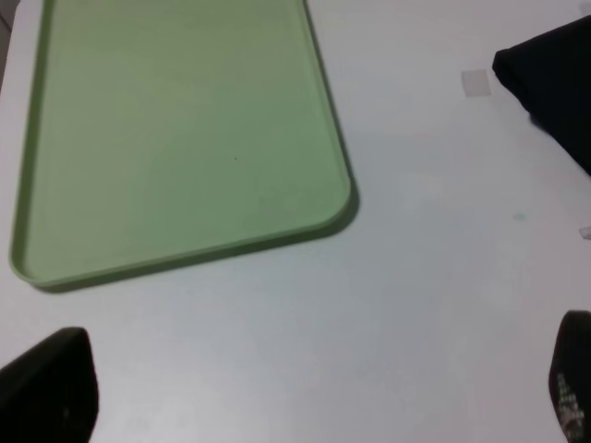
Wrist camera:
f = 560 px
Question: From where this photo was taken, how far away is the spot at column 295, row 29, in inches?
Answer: That's 21.1 inches.

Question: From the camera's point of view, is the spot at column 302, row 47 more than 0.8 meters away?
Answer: no

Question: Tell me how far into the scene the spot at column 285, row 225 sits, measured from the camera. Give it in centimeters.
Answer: 42.3 centimeters.

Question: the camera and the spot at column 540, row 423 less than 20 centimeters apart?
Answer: no

